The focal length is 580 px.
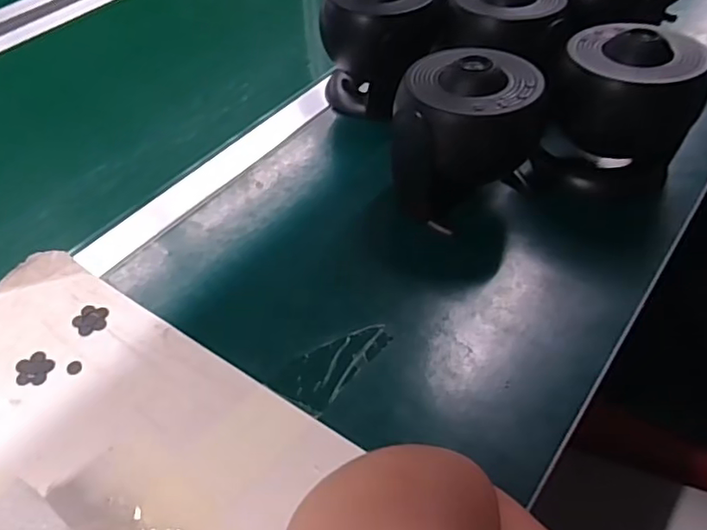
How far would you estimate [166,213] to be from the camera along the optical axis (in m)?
0.517

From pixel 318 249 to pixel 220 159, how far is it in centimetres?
14.9

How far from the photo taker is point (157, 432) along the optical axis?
0.370 meters

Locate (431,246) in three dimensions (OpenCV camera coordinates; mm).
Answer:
(66, -16, 518)

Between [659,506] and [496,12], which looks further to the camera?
[659,506]

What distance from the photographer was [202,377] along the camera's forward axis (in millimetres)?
397

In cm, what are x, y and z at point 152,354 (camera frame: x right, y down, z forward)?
(-14.6, 6.4, 40.9)

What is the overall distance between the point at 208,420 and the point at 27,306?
0.591ft

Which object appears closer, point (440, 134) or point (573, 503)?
point (440, 134)

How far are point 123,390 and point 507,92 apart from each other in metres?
0.352

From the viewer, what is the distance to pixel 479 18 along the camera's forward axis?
558mm

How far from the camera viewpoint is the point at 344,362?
406 mm

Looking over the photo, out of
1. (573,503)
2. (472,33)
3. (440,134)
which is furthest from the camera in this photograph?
(573,503)

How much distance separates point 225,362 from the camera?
0.404 m

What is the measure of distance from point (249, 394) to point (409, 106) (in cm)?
24.6

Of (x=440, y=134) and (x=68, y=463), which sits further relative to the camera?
(x=440, y=134)

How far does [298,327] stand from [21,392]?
19.8 cm

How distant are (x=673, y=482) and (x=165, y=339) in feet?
2.572

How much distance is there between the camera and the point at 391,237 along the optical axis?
527mm

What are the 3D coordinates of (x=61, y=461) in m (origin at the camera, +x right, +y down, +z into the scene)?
(-0.184, 0.124, 0.353)

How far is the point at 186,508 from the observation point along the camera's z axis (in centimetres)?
33.8

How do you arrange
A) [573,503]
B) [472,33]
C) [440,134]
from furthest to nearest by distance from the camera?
[573,503] > [472,33] > [440,134]

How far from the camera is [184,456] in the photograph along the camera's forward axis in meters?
0.360
